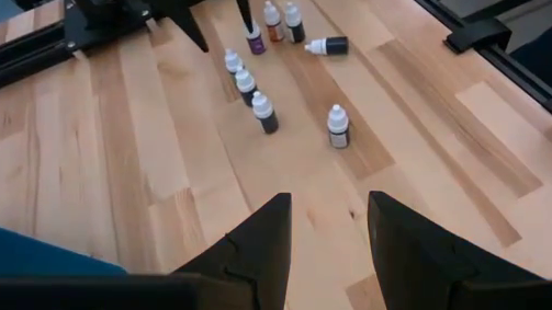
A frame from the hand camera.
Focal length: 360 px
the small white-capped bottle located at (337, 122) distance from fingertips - 20.0cm.
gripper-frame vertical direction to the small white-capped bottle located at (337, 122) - Down.
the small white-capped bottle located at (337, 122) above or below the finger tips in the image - Above.
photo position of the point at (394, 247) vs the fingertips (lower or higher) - Lower.
